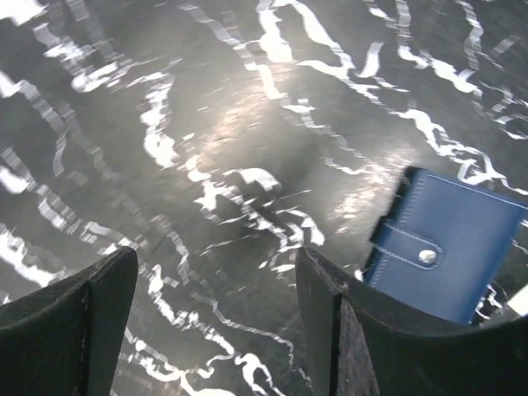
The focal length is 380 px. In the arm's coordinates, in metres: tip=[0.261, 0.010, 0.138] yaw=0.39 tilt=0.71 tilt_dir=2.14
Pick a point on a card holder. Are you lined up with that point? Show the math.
Card holder: pixel (447, 227)
Going straight down, the gripper lands at: (247, 204)
Error right in the image: about 0.133 m
Error up in the image: about -0.010 m
Image right, in the arm's axes = (cos(yaw), sin(yaw)) = (cos(0.39), sin(0.39)) = (0.925, 0.380)
Image up, in the arm's axes = (-sin(yaw), cos(yaw)) = (-0.380, 0.925)
Move = error right * image right + error up * image up = 0.133 * (0.925, 0.380) + (-0.010) * (-0.380, 0.925) = (0.127, 0.041) m
Goal = tip + move = (0.261, 0.010) + (0.127, 0.041) = (0.388, 0.051) m
Length of the move = sqrt(0.127^2 + 0.041^2) = 0.133 m
Lined up (within 0.02 m)? 0.133 >= 0.02, so no
